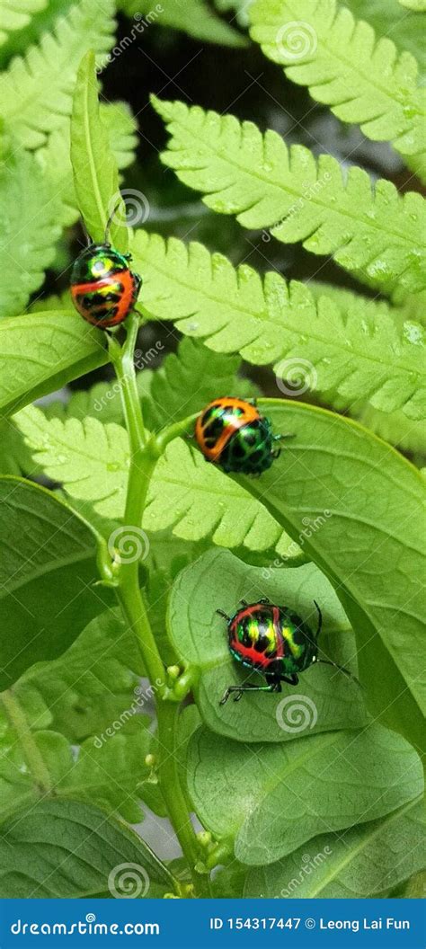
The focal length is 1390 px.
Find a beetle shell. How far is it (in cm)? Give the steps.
Position in the image: (271, 640)
Opposite edges: (227, 624), (316, 657)
Apparent size = sqrt((316 - 227)^2 + (657 - 624)^2) = 95 px
Physical size: about 1.3 cm
Distance = focal length * physical size / apparent size = 1390 * 1.3 / 95 = 19.0 cm
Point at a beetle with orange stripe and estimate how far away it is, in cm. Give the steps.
Position in the image: (103, 284)
Opposite edges: (107, 327), (113, 212)
Apparent size = sqrt((113 - 107)^2 + (327 - 212)^2) = 115 px
Physical size: about 1.6 cm
Distance = focal length * physical size / apparent size = 1390 * 1.6 / 115 = 19.3 cm
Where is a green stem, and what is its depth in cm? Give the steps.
Position in the image: (137, 603)
Opposite edges: (128, 318), (199, 892)
Apparent size = sqrt((199 - 128)^2 + (892 - 318)^2) = 578 px
Physical size: about 8.0 cm
Distance = focal length * physical size / apparent size = 1390 * 8.0 / 578 = 19.2 cm
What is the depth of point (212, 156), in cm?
20.0
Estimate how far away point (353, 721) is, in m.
0.199
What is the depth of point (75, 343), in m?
0.194
